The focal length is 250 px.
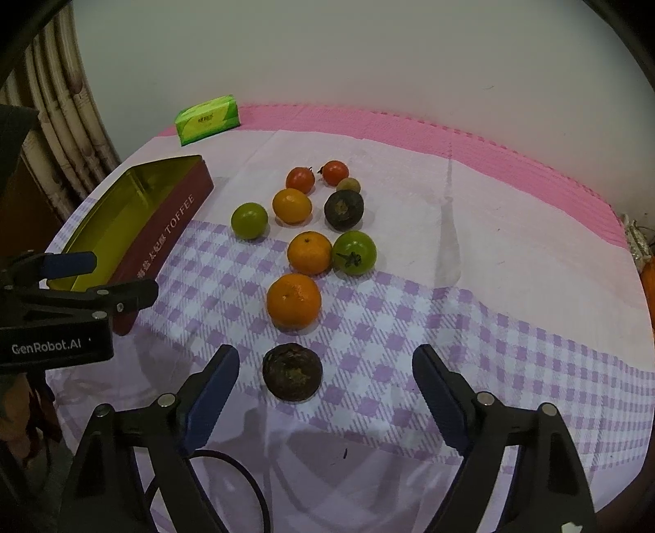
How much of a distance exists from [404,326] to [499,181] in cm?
30.1

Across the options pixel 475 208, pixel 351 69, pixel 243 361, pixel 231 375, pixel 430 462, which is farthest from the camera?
pixel 351 69

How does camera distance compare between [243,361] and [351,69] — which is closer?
[243,361]

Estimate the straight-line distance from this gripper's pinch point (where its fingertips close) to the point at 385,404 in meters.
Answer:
0.07

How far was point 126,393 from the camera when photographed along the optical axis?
153 mm

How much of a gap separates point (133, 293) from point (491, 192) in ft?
1.31

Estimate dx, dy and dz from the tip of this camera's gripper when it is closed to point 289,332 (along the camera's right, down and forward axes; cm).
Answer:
(-2.9, 0.5, 5.9)

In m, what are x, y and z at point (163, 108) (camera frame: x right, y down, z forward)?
(-0.531, -0.555, 0.556)

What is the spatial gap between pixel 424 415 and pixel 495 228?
0.731 feet

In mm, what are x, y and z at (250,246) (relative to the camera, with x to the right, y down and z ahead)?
(-73, -31, 238)

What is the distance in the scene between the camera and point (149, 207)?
29.4 cm

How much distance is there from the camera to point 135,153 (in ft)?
1.47

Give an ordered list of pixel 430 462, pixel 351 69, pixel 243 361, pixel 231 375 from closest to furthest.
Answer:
1. pixel 231 375
2. pixel 430 462
3. pixel 243 361
4. pixel 351 69

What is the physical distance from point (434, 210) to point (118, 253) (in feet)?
1.30

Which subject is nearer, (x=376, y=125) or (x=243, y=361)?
(x=243, y=361)

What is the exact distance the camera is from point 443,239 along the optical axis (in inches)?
9.21

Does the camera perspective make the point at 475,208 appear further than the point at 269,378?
Yes

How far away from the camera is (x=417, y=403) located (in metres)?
0.15

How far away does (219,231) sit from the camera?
0.25 m

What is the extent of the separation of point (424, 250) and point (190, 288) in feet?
0.73

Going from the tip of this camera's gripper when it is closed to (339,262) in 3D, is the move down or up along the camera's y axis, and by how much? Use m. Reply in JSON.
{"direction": "up", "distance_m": 0.049}

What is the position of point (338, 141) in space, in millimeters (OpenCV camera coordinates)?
(20, -215, 358)

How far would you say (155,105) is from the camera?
549 mm

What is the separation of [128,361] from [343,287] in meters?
0.21

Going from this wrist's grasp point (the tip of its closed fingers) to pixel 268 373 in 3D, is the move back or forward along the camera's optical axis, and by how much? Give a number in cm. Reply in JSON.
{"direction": "forward", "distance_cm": 2.0}

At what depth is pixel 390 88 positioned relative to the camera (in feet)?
1.26

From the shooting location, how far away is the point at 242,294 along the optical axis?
0.681 feet
